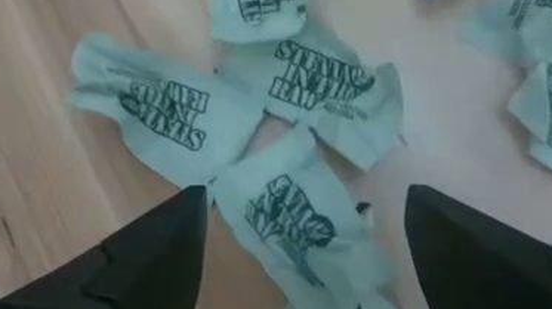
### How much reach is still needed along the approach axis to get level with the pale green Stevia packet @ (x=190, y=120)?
About 1.9 in.

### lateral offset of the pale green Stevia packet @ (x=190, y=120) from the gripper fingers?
Left: 1.3 in.

